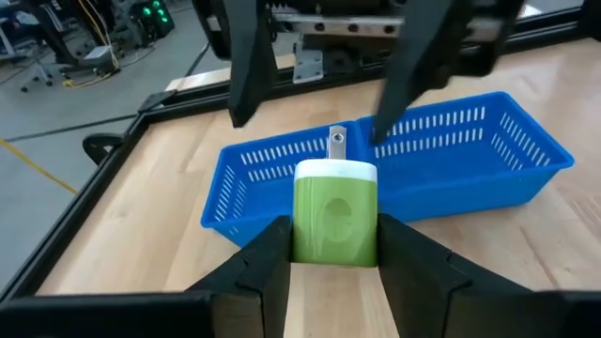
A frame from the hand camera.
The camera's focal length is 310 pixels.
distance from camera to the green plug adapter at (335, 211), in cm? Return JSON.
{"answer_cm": 9.4}
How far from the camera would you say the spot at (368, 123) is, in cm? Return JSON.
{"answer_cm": 32.1}
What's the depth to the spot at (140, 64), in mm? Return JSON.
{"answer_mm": 3565}
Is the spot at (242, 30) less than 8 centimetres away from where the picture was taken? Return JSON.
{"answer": false}
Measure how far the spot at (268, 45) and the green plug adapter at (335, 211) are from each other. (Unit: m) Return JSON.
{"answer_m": 0.117}
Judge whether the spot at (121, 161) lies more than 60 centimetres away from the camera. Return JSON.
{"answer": false}
